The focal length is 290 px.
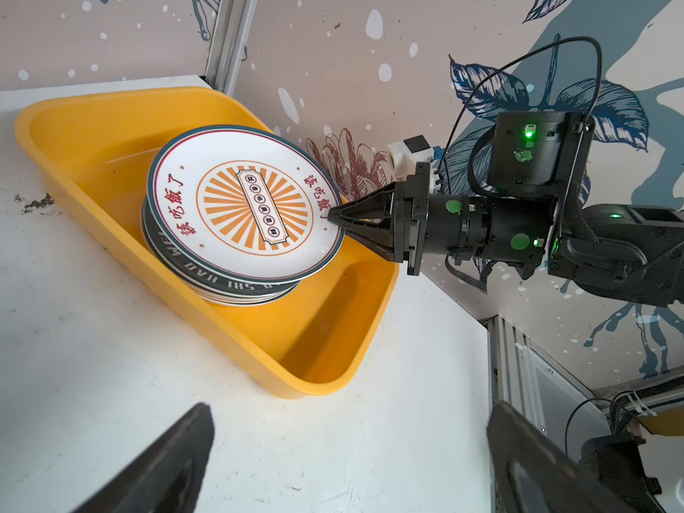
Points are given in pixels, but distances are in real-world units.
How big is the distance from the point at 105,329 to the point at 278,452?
0.18 metres

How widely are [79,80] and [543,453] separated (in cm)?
57.9

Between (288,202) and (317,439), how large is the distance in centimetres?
23.3

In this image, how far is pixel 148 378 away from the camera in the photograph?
0.800 ft

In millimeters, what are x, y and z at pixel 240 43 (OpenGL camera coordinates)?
(-187, 367, -528)

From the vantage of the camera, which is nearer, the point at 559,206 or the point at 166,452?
the point at 166,452

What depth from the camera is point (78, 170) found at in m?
0.30

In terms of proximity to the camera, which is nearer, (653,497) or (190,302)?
(190,302)

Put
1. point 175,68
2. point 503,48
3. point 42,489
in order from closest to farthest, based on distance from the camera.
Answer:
point 42,489, point 503,48, point 175,68

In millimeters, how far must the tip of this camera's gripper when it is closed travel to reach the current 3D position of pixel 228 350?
194

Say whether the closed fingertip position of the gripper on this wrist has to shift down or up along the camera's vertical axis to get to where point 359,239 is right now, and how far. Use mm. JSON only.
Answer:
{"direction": "up", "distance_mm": 66}

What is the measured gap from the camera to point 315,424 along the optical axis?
29.2 cm

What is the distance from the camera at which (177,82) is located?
0.49m

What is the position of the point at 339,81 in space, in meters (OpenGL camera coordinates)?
(-0.004, 0.283, -0.491)

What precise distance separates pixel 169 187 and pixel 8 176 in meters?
0.15

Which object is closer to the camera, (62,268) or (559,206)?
(559,206)

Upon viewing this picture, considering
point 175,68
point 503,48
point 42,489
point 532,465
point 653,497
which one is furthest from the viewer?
point 175,68

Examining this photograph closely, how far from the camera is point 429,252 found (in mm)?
278

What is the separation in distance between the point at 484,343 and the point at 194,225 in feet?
1.64

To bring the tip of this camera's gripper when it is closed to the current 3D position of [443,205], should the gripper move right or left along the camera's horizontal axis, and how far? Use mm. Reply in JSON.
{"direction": "right", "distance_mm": 93}

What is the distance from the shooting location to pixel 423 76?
1.421 ft

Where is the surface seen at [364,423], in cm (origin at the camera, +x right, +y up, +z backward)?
(2.5, -17.1, -31.8)

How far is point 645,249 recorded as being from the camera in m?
0.20

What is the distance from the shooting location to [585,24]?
335 millimetres

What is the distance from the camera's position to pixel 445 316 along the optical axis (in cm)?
50.4

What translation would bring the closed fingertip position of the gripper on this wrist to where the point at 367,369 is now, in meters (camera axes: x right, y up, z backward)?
(0.030, -0.081, -0.265)

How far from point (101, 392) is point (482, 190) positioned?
1.176 ft
